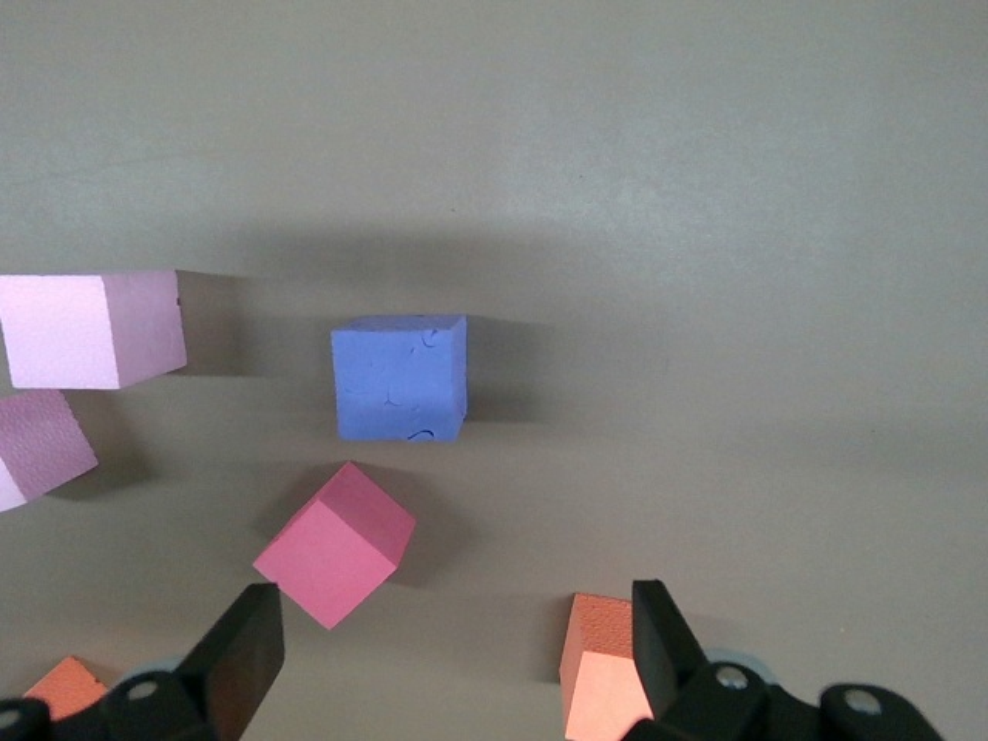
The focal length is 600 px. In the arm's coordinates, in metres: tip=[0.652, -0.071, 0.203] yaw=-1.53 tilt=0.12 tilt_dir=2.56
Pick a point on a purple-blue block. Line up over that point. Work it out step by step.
Purple-blue block: at (399, 366)
Spot straight below the gripper: (500, 397)
Error right in the image ≈ -0.048 m
Error up in the image ≈ 0.032 m
Image right, in the arm's axes = (cos(yaw), sin(yaw)) = (cos(-1.53), sin(-1.53)) = (0.041, -0.999)
Image up, in the arm's axes = (-sin(yaw), cos(yaw)) = (0.999, 0.041)
Move = error right × image right + error up × image up = -0.048 × (0.041, -0.999) + 0.032 × (0.999, 0.041) = (0.030, 0.049) m
Goal = tip + move = (0.652, -0.071) + (0.030, 0.049) = (0.682, -0.022) m
Length of the move = √(0.030² + 0.049²) = 0.057 m
Lined up before the move (within 0.02 m)? 0.057 ≥ 0.02, so no
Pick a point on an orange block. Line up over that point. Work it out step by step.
Orange block: at (605, 703)
Spot straight below the gripper: (500, 397)
Error right in the image ≈ 0.063 m
Error up in the image ≈ -0.168 m
Image right, in the arm's axes = (cos(yaw), sin(yaw)) = (cos(-1.53), sin(-1.53)) = (0.041, -0.999)
Image up, in the arm's axes = (-sin(yaw), cos(yaw)) = (0.999, 0.041)
Move = error right × image right + error up × image up = 0.063 × (0.041, -0.999) + (-0.168) × (0.999, 0.041) = (-0.165, -0.070) m
Goal = tip + move = (0.652, -0.071) + (-0.165, -0.070) = (0.487, -0.141) m
Length of the move = √((-0.165)² + (-0.070)²) = 0.179 m
Lined up before the move (within 0.02 m)? 0.179 ≥ 0.02, so no
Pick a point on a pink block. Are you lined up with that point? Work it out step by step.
Pink block: at (345, 541)
Spot straight below the gripper: (500, 397)
Error right in the image ≈ -0.083 m
Error up in the image ≈ -0.067 m
Image right, in the arm's axes = (cos(yaw), sin(yaw)) = (cos(-1.53), sin(-1.53)) = (0.041, -0.999)
Image up, in the arm's axes = (-sin(yaw), cos(yaw)) = (0.999, 0.041)
Move = error right × image right + error up × image up = -0.083 × (0.041, -0.999) + (-0.067) × (0.999, 0.041) = (-0.070, 0.080) m
Goal = tip + move = (0.652, -0.071) + (-0.070, 0.080) = (0.582, 0.009) m
Length of the move = √((-0.070)² + 0.080²) = 0.106 m
Lined up (within 0.02 m)? 0.106 ≥ 0.02, so no
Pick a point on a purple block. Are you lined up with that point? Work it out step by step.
Purple block: at (47, 451)
Spot straight below the gripper: (500, 397)
Error right in the image ≈ -0.271 m
Error up in the image ≈ -0.026 m
Image right, in the arm's axes = (cos(yaw), sin(yaw)) = (cos(-1.53), sin(-1.53)) = (0.041, -0.999)
Image up, in the arm's axes = (-sin(yaw), cos(yaw)) = (0.999, 0.041)
Move = error right × image right + error up × image up = -0.271 × (0.041, -0.999) + (-0.026) × (0.999, 0.041) = (-0.037, 0.270) m
Goal = tip + move = (0.652, -0.071) + (-0.037, 0.270) = (0.615, 0.199) m
Length of the move = √((-0.037)² + 0.270²) = 0.273 m
Lined up (within 0.02 m)? 0.273 ≥ 0.02, so no
